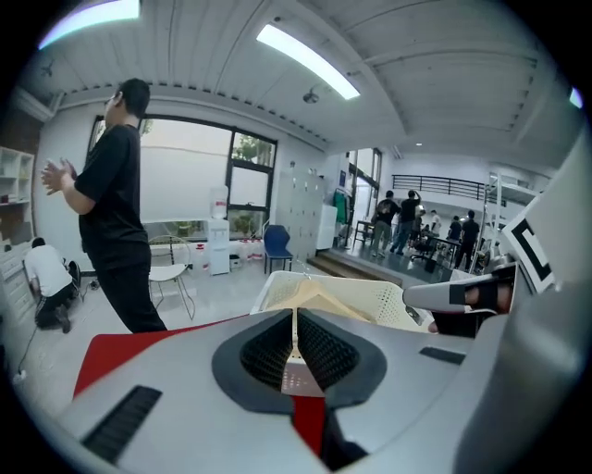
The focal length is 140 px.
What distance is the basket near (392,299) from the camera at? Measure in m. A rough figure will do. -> Close to 0.3 m.
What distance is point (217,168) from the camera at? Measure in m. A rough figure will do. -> Close to 2.2 m.
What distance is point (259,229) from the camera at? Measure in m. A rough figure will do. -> Close to 3.0 m.
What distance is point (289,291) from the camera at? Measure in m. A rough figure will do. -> Close to 0.4 m.
